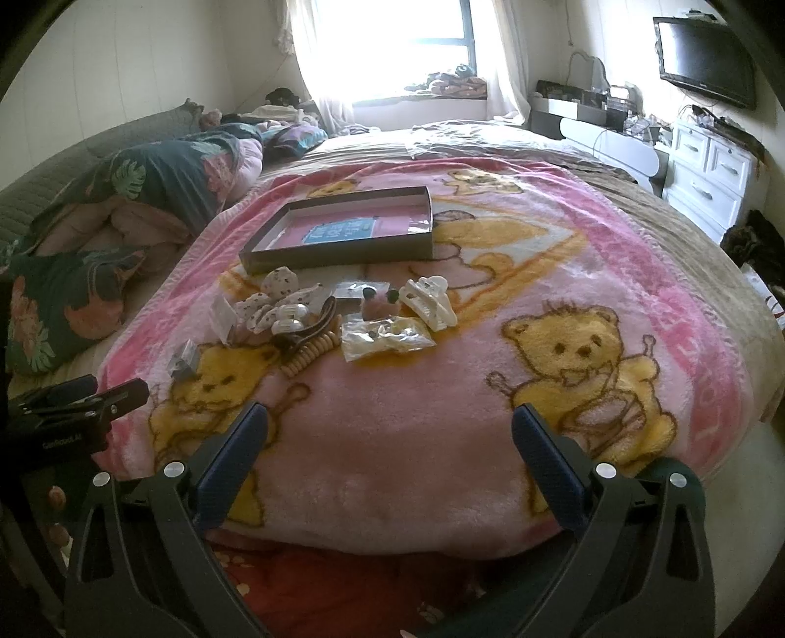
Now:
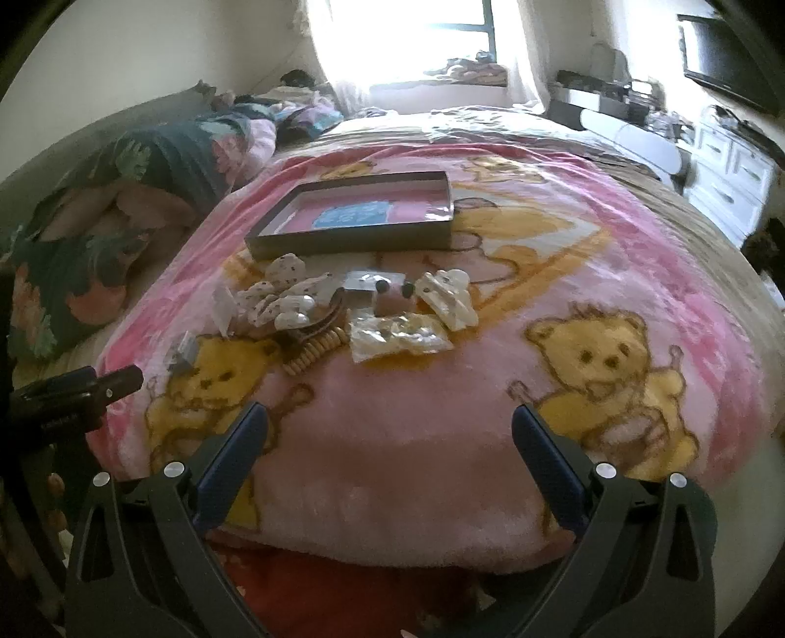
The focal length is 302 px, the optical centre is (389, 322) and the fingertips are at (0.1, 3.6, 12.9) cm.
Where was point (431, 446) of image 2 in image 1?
[420, 433]
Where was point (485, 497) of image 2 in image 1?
[474, 479]
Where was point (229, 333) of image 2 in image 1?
[229, 341]
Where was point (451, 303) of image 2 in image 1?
[432, 306]
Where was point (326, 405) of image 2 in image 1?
[322, 401]
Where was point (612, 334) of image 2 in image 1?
[584, 327]
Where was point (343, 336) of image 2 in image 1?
[335, 339]
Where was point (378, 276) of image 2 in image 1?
[365, 284]
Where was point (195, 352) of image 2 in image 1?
[197, 359]
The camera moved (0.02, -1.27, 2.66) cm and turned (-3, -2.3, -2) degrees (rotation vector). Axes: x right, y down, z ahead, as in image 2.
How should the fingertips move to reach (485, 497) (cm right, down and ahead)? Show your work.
Match in image 1: (474, 479)
Lens distortion: too large to triangulate
Estimated depth ~ 17.5 cm
Right of the camera ~ 6.7 cm
Down from the camera ~ 12.1 cm
From the fingertips = (right, down, depth) - fingertips = (6.7, 12.1, 17.5) - (0.1, 3.6, 12.9) = (6.6, 8.5, 4.6) cm
If I closed now, would that point be between the fingertips? no
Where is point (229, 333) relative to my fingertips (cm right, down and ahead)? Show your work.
Match in image 1: (229, 341)
Lens distortion: too large to triangulate
Estimated depth ~ 29.1 cm
Right of the camera ~ -17.1 cm
Down from the camera ~ 1.2 cm
From the fingertips = (right, down, depth) - fingertips = (-17.1, 1.2, 29.1) - (0.1, 3.6, 12.9) = (-17.2, -2.4, 16.2) cm
If I closed now, would that point be between the fingertips? no
